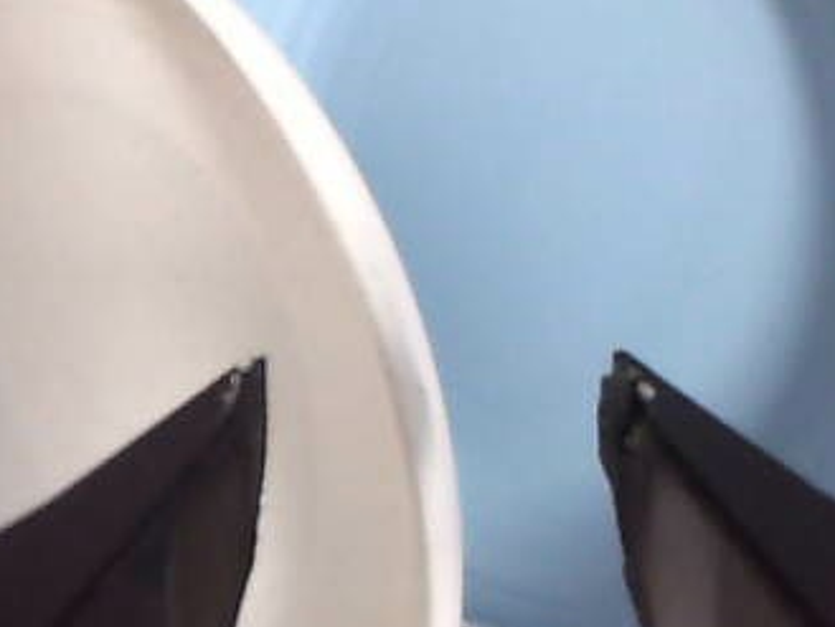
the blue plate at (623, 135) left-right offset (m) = right 0.043
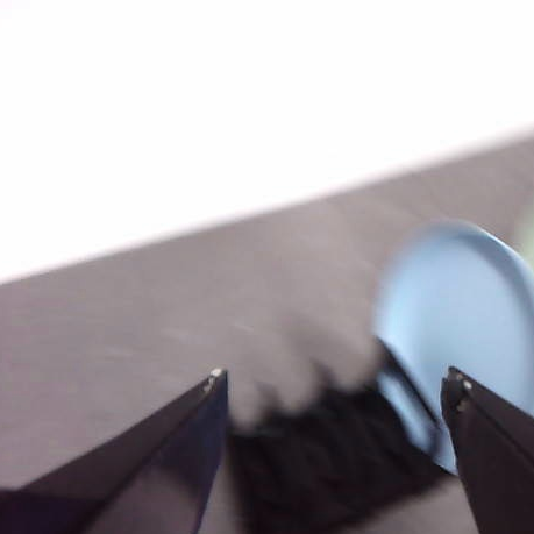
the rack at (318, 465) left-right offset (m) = left 0.017
